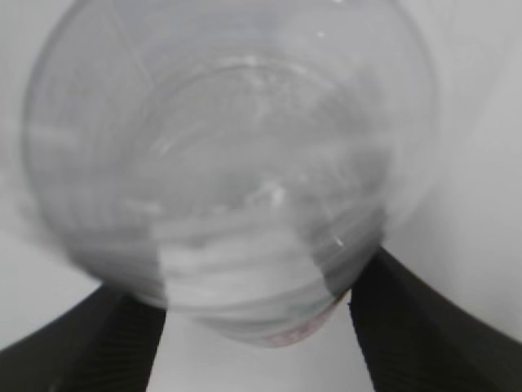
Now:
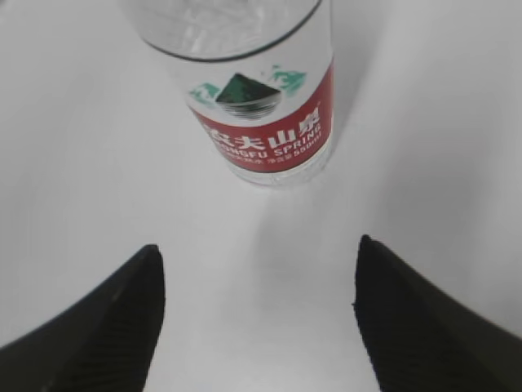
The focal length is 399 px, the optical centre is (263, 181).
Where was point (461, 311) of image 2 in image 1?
on the gripper
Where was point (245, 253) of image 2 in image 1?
hidden
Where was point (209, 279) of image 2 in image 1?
out of view
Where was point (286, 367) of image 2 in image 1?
out of view
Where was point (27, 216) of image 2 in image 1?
out of view
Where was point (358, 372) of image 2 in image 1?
out of view
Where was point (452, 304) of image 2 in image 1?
on the gripper
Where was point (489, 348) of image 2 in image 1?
on the gripper
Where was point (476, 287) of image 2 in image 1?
out of view
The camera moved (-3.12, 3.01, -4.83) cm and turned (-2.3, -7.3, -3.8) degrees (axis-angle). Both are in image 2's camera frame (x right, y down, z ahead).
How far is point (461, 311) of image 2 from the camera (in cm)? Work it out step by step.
Match in image 1: it moves with the camera, so can't triangulate
Depth ~ 8.1 cm
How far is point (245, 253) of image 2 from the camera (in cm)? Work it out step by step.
Match in image 1: hidden, so can't triangulate
Depth ~ 22.2 cm
